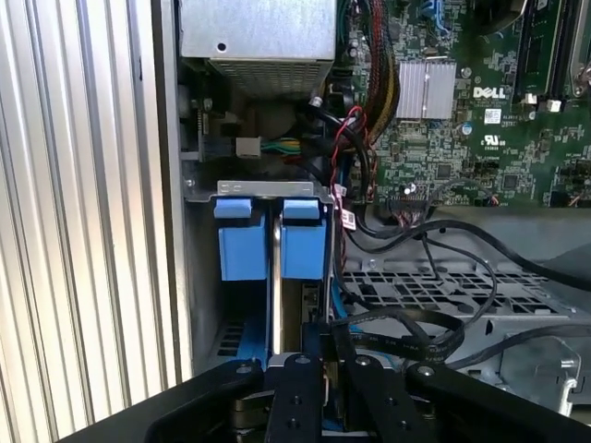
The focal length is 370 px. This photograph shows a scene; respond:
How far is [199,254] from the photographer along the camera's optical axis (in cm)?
18.5

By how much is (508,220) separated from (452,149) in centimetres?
8.9

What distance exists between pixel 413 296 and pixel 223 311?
14.1 centimetres

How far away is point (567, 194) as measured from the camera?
30.7 cm

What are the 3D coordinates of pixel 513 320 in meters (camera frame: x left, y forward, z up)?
(-0.148, 0.244, -0.064)

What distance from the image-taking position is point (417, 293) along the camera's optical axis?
27.1 cm

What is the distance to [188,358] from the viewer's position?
17.7 centimetres

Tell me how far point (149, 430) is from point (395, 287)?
23.2 centimetres

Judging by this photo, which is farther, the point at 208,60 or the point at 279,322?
the point at 279,322

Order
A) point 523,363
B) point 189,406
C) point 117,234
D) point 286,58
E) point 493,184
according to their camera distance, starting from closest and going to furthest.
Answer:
point 189,406 < point 286,58 < point 523,363 < point 493,184 < point 117,234

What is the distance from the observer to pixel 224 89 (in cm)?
18.9

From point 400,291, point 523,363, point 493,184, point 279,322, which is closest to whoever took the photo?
point 279,322

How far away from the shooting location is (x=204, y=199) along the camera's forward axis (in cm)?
16.9

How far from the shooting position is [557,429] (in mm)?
74

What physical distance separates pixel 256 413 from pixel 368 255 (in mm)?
242

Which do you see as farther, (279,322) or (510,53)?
(510,53)

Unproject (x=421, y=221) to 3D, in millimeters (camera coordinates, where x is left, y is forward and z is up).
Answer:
(-106, 307, 5)

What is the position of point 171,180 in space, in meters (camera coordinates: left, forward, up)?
(0.053, 0.157, 0.020)

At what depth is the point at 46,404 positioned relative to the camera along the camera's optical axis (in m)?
0.36

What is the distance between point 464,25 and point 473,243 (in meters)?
0.18

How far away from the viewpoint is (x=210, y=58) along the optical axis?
0.481ft

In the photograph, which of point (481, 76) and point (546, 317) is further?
point (481, 76)

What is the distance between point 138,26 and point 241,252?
236 millimetres
